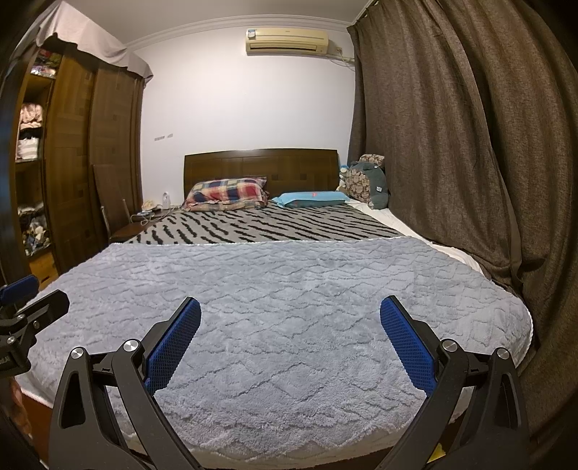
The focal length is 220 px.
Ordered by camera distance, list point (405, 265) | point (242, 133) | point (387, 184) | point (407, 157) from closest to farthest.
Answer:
point (405, 265), point (407, 157), point (387, 184), point (242, 133)

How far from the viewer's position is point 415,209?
110.0 cm

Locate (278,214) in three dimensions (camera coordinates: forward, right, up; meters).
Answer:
(1.468, -0.064, 0.156)

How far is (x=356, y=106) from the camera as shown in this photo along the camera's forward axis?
6.058 feet

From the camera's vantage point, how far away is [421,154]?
98.6 cm

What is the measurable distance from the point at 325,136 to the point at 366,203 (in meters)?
0.808

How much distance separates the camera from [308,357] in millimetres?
319

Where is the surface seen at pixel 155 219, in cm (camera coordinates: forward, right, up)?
(160.8, -110.6, 15.1)

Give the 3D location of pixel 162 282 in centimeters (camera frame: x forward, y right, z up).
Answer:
(55.7, -36.2, -12.7)

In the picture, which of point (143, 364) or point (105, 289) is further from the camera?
point (105, 289)

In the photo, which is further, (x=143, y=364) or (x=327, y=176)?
(x=327, y=176)

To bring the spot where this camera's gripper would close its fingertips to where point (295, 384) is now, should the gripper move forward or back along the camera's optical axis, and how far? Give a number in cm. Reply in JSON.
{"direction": "forward", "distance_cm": 14.0}

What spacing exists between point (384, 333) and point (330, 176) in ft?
6.123

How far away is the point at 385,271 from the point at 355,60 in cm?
218.7

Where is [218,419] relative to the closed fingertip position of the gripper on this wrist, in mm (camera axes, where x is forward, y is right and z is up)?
(85, -96, -209)

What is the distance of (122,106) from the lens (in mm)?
1378

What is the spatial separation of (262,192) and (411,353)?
5.593ft

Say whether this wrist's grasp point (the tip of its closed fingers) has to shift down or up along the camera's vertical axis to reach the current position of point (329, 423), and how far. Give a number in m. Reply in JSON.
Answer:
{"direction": "down", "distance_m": 0.213}

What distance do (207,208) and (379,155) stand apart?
1.481 m

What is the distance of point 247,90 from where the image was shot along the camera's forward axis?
1.791 meters

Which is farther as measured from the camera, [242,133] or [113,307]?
[242,133]

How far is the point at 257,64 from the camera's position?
5.590 feet

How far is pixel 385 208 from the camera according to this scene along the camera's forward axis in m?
1.576

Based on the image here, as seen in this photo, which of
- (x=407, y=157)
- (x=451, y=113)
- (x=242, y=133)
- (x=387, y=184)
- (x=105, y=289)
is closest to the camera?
(x=105, y=289)

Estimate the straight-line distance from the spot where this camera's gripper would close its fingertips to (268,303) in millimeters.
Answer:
372

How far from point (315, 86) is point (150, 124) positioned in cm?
173.3

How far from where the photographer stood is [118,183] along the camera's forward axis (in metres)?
1.539
